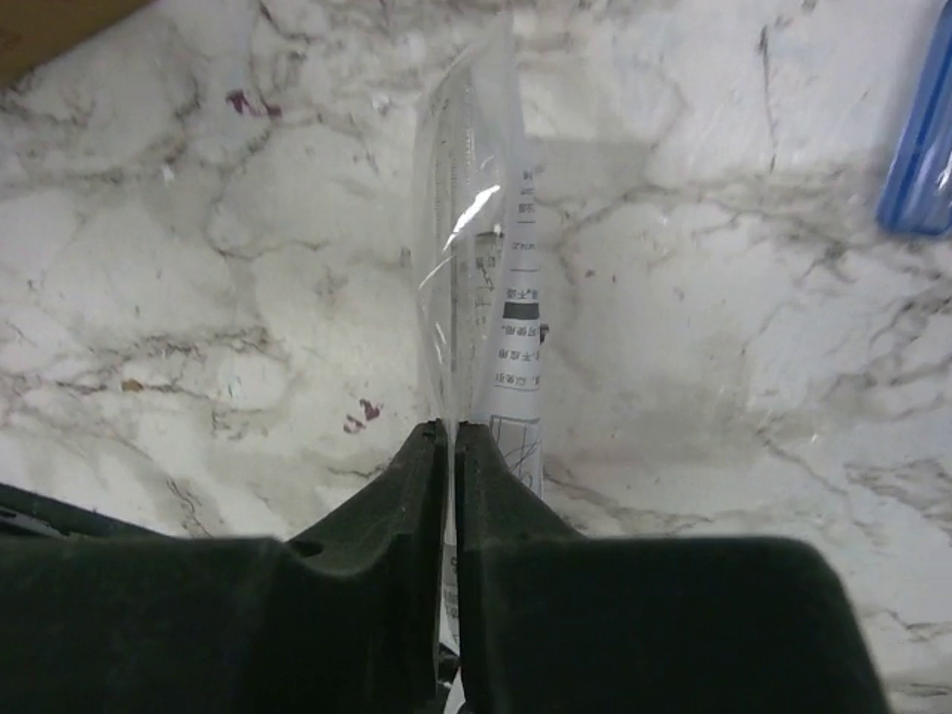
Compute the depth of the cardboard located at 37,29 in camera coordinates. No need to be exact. Maybe 223 mm.
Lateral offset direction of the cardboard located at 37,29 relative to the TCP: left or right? Easy: left.
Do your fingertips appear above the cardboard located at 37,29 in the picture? No.
